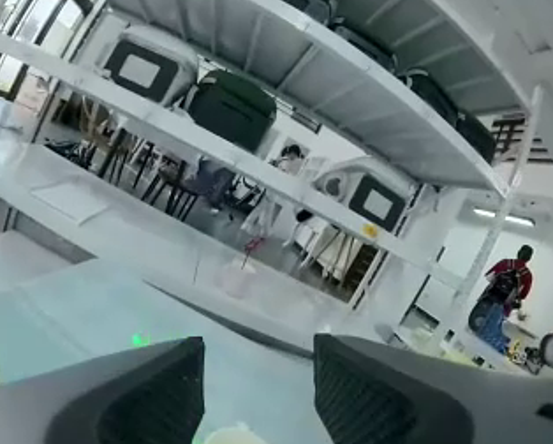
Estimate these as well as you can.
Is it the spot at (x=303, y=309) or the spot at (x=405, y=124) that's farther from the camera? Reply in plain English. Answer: I think the spot at (x=303, y=309).
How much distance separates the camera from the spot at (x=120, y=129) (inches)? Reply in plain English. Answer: Close to 61.6 inches.
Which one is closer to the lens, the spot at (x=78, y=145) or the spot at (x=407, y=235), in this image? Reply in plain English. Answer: Looks like the spot at (x=407, y=235).
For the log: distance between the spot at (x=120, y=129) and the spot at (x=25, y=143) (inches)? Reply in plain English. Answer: I get 28.9 inches.
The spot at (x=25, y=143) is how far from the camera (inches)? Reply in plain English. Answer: Close to 35.2 inches.
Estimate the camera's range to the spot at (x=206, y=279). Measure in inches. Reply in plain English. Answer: Around 32.3 inches.
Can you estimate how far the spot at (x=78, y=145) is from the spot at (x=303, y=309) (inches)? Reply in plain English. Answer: Somewhere around 88.9 inches.
